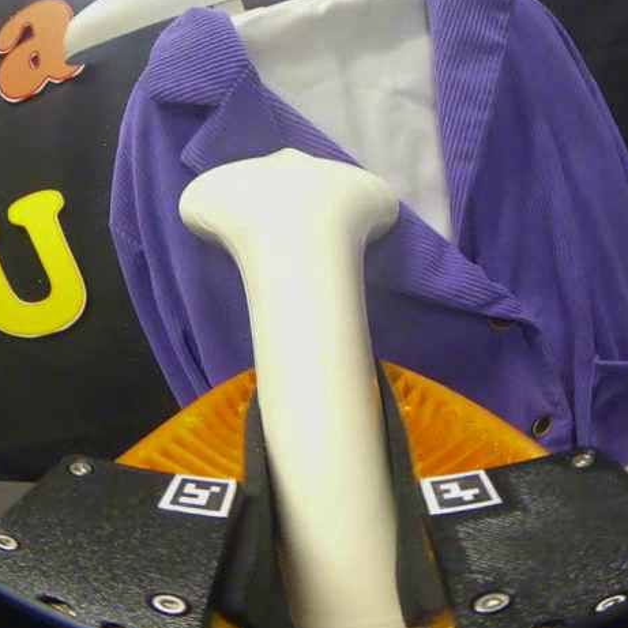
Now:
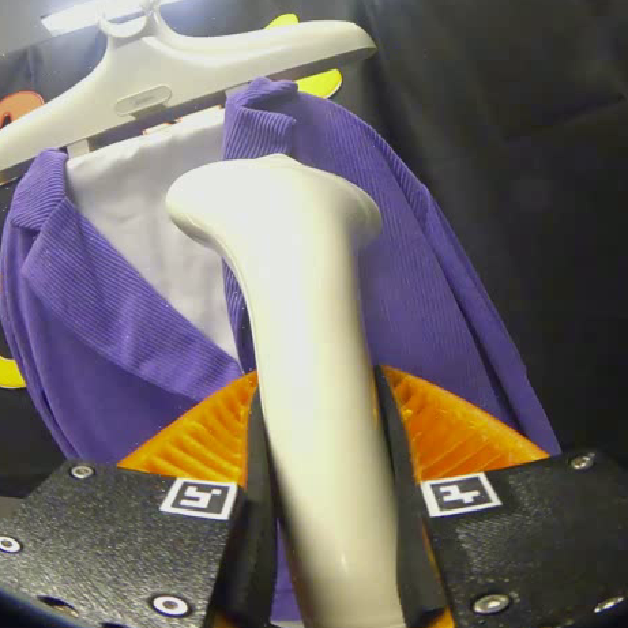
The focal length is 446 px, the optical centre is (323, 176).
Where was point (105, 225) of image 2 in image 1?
[285, 91]
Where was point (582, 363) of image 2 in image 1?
hidden
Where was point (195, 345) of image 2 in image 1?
[428, 226]
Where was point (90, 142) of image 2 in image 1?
[245, 2]
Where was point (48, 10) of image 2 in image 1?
out of view
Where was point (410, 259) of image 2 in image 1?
[608, 136]
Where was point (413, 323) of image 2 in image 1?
[612, 197]
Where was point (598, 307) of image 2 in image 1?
out of view
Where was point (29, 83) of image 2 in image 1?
out of view
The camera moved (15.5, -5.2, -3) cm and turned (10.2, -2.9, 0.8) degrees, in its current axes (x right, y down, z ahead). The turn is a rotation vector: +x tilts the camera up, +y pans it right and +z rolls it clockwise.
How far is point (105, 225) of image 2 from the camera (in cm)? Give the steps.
Match in image 1: (285, 91)
Lens distortion: too large to triangulate
Estimated depth ≈ 30.3 cm
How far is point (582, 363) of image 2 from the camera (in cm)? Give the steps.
Match in image 1: hidden, so can't triangulate
Estimated depth ≈ 65.8 cm
